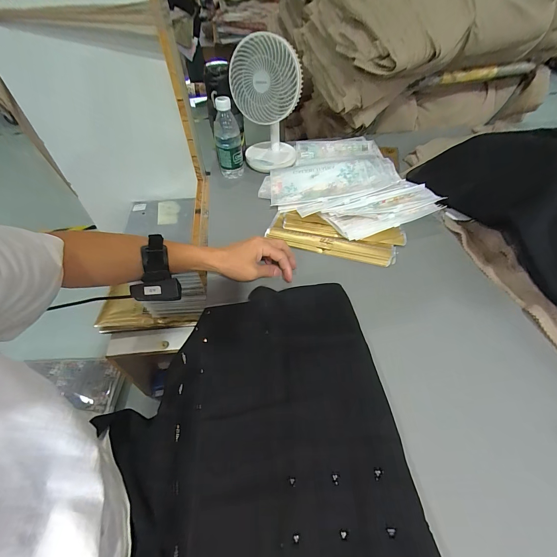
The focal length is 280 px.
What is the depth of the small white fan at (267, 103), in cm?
66.2
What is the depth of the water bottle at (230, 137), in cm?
68.4
